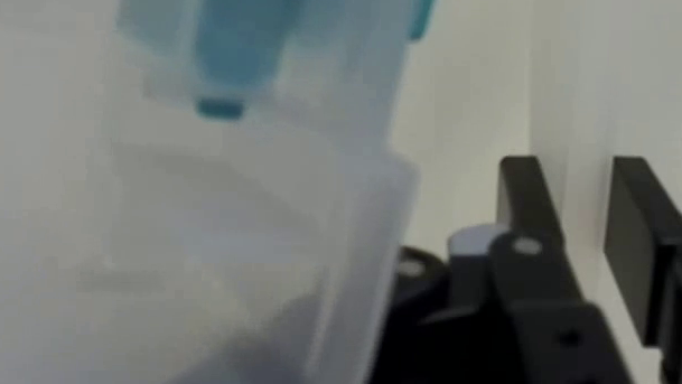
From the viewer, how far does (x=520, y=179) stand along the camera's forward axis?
0.499 feet

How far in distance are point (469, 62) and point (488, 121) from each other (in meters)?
0.022

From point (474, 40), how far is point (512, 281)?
139mm

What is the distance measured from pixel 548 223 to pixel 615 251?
36 mm

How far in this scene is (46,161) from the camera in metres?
0.195

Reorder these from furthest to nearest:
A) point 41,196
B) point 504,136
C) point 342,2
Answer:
point 504,136, point 41,196, point 342,2

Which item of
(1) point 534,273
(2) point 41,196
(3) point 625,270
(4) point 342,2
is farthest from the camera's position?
(2) point 41,196

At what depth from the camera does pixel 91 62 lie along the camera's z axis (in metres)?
0.192

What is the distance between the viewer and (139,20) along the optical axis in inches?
3.66

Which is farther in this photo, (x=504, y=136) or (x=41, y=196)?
(x=504, y=136)

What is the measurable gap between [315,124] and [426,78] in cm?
15.3

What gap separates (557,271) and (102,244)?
0.407 feet

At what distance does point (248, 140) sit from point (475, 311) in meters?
0.046

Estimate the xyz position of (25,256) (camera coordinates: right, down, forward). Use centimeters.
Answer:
(-7.2, 1.5, 19.9)

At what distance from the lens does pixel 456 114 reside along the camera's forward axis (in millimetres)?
248

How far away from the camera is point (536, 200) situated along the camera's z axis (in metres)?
0.144

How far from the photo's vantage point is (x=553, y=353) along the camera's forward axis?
0.094 metres

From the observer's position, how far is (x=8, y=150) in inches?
7.49

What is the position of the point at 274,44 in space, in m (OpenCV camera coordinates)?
(-0.007, -0.016, 0.086)

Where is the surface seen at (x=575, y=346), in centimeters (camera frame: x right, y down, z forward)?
(2.7, 1.8, 9.5)

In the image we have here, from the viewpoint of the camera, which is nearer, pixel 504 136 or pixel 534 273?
pixel 534 273

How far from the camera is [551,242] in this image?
13.0cm
